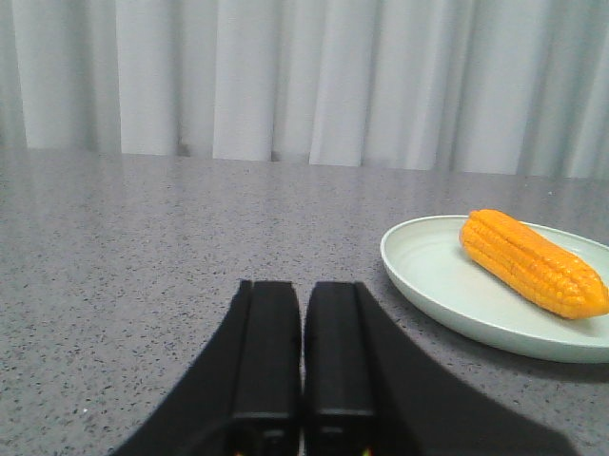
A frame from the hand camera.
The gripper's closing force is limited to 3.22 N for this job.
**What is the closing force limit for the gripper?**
The closing force limit is 3.22 N.

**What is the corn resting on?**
The corn is resting in the pale green plate.

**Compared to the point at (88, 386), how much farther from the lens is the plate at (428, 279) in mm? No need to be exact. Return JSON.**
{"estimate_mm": 121}

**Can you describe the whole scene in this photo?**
A speckled grey surface stretches towards a pale panelled or curtain-like backdrop. On the right is a pale green dish holding an orange-yellow piece that looks like toy corn. Two dark gripper fingers stick up from the bottom edge of the picture.

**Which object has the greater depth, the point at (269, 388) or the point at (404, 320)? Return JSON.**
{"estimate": "point at (404, 320)"}

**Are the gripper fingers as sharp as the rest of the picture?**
No, the gripper fingers look blurry while the tabletop further back is sharper.

